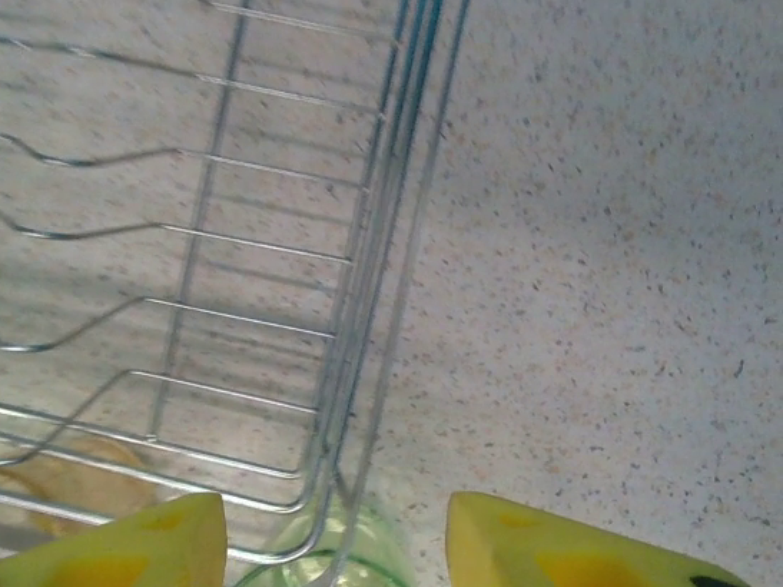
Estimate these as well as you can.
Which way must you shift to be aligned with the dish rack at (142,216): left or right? left
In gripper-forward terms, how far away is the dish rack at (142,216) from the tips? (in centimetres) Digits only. 17.8
